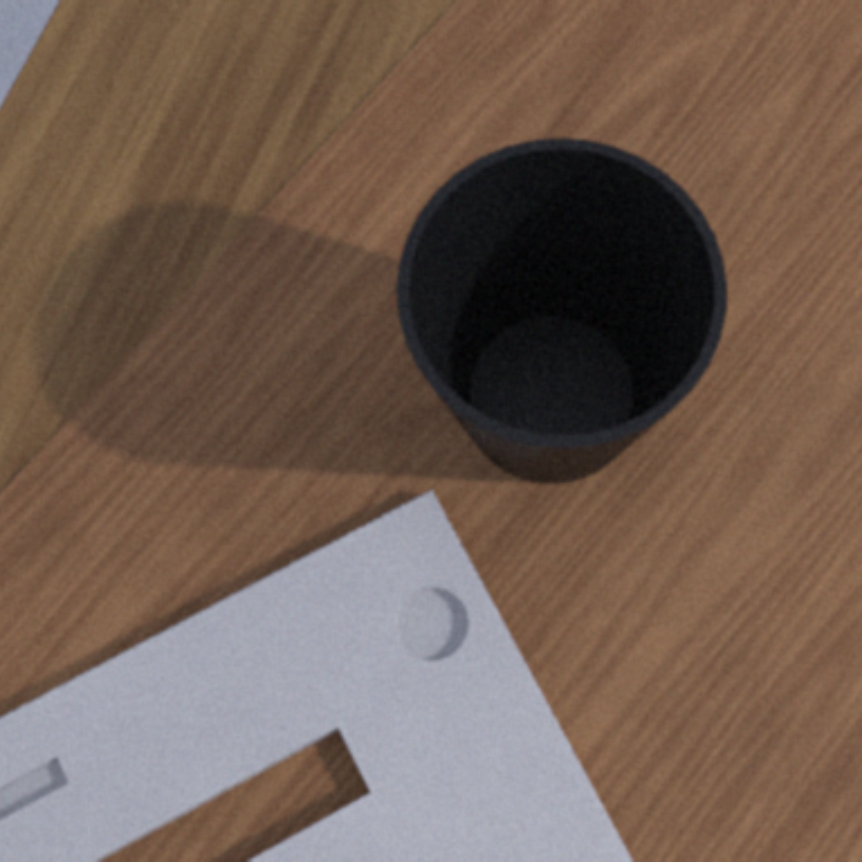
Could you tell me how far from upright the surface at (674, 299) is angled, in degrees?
around 8 deg
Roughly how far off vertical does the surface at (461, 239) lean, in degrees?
around 8 deg
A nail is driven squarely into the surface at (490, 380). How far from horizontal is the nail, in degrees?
around 90 deg
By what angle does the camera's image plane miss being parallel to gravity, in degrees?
around 74 deg
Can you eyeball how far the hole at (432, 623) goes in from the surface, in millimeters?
around 4 millimetres
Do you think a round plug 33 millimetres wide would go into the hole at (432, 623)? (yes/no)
no
